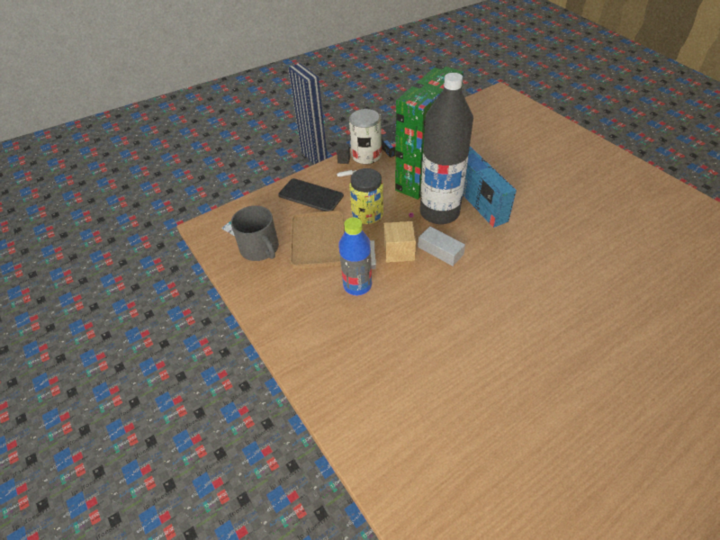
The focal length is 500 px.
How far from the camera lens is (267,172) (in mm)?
2679

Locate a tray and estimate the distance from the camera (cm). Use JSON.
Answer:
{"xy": [316, 239], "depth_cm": 106.2}

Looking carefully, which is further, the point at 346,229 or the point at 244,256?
the point at 244,256

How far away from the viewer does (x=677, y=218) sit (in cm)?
106.2

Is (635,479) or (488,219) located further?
(488,219)

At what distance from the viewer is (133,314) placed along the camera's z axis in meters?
2.093

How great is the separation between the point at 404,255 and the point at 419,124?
10.16 inches

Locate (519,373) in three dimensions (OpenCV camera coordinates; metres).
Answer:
(0.266, 0.172, 0.841)

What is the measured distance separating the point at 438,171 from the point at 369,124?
255 millimetres

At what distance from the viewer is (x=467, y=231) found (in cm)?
106.3

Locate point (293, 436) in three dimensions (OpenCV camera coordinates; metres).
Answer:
(-0.225, 0.568, 1.718)

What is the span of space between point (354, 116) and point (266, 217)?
1.087 ft

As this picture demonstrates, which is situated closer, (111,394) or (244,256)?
(244,256)

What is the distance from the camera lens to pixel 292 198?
3.756 feet

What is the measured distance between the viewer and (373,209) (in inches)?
41.51

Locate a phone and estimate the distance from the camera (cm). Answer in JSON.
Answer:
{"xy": [310, 194], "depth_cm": 115.0}

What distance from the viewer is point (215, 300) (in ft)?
6.970

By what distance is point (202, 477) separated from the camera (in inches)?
64.66

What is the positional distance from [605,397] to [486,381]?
186 mm

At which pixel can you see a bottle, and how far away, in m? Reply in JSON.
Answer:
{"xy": [355, 258], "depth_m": 0.885}
